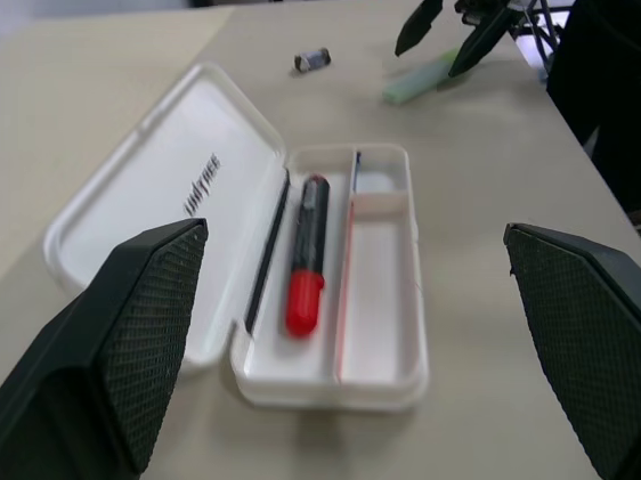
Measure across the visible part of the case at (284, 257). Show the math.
Actual size ≈ 14.8 cm
Opposite edges: (95, 173), (423, 319)
Apparent size = sqrt((423 - 95)^2 + (319 - 173)^2) = 359 px
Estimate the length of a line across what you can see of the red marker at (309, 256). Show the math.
Actual size ≈ 1.6 cm
Opposite edges: (293, 254), (323, 258)
Apparent size = sqrt((323 - 293)^2 + (258 - 254)^2) = 30 px
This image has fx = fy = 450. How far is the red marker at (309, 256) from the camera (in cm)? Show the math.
Depth = focal length * actual size / apparent size = 450 * 1.6 / 30 = 24.0 cm
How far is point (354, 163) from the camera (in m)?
0.297
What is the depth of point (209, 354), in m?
0.187
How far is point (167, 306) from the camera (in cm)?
7.8
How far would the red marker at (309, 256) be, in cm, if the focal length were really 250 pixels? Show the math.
Depth = focal length * actual size / apparent size = 250 * 1.6 / 30 = 13.3 cm
